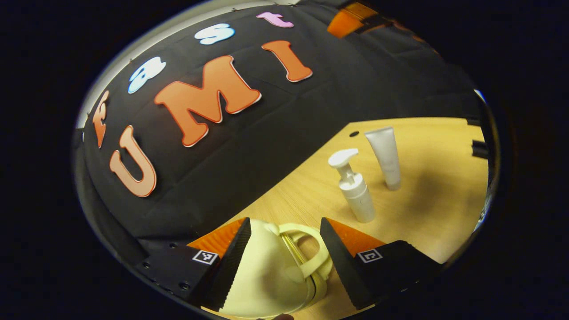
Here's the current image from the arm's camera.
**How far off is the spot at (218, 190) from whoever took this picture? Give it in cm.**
The camera is 59.4 centimetres from the spot at (218, 190).

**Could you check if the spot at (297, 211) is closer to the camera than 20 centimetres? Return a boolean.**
False

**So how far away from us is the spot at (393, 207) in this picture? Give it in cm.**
The spot at (393, 207) sits about 22.9 centimetres away.

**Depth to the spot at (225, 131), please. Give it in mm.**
It's 549 millimetres away.

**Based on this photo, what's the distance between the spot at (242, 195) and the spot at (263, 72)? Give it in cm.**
About 67.1 centimetres apart.

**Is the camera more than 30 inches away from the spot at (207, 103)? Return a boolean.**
False

